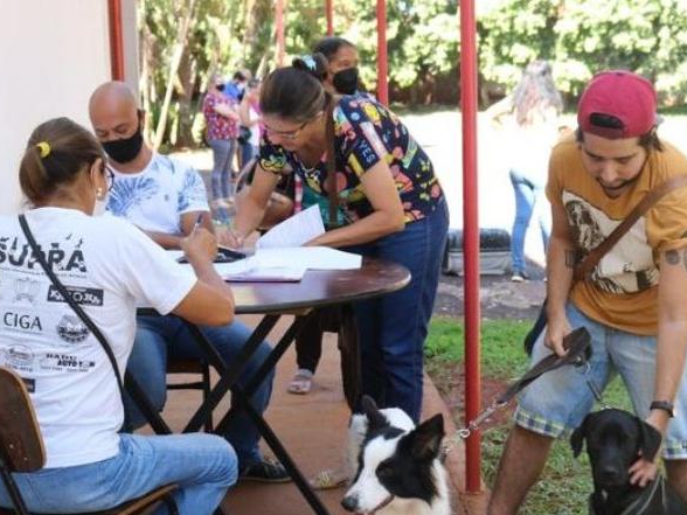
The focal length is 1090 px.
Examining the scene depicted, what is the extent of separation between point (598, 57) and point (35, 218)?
35503 mm

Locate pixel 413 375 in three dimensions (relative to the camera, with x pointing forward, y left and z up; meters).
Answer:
(4.30, -0.27, -0.46)

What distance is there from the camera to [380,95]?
671 centimetres

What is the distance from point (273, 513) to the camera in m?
4.33

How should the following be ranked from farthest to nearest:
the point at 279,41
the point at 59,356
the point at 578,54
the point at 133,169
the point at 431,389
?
the point at 578,54
the point at 279,41
the point at 431,389
the point at 133,169
the point at 59,356

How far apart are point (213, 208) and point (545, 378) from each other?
34.9 ft

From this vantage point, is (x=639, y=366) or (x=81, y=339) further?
(x=639, y=366)

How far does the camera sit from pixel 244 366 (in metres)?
3.65

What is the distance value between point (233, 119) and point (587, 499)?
1165 centimetres

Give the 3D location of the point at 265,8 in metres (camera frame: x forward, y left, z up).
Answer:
(29.24, 2.08, 6.67)

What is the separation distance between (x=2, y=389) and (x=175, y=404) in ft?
10.8

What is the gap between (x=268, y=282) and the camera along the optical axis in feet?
11.4

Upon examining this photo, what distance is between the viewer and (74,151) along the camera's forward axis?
2788 mm

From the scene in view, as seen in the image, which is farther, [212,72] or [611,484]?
[212,72]

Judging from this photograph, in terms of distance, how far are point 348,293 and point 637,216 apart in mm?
874

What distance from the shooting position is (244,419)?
14.2ft

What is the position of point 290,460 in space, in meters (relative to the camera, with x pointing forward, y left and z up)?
(3.92, 0.19, -0.73)

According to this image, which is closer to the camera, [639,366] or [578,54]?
[639,366]

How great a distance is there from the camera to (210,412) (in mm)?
3698

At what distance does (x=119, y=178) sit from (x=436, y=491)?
1884mm

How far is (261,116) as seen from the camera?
3.85m

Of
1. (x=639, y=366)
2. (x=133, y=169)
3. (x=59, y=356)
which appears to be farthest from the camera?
(x=133, y=169)

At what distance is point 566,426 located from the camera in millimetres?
3565
